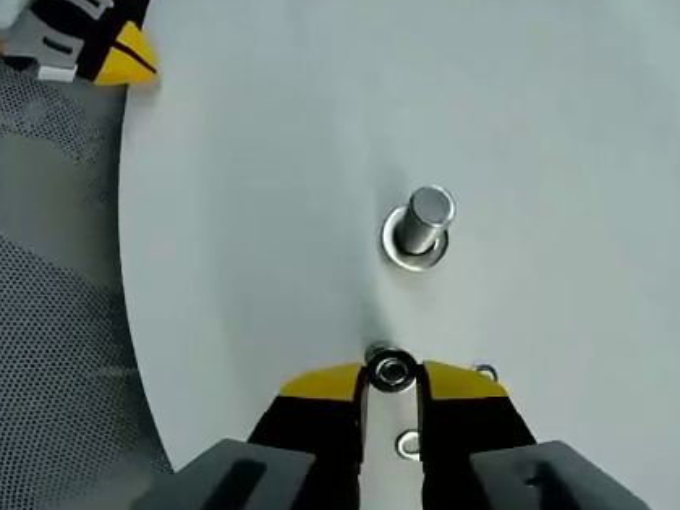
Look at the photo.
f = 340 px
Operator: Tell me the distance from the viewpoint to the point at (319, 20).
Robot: about 237 mm
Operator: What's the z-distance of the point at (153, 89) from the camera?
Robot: about 233 mm
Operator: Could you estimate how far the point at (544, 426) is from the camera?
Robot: about 171 mm
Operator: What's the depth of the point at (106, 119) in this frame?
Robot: about 230 mm
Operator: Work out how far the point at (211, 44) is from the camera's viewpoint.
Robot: about 239 mm
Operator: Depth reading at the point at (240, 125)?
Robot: about 220 mm
